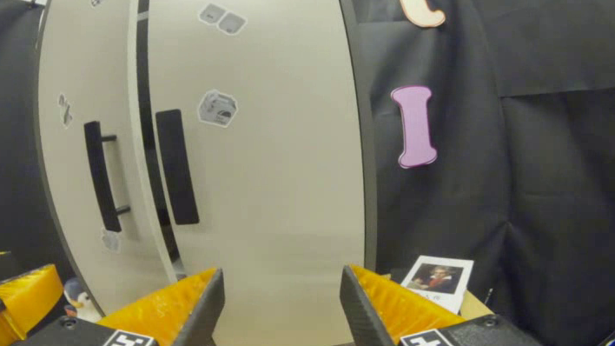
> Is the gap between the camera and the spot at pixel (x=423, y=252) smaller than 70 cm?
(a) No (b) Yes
a
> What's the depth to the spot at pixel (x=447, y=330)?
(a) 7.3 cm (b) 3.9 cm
a
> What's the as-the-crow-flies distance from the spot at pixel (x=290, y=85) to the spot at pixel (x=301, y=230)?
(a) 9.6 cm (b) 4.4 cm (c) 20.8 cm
c
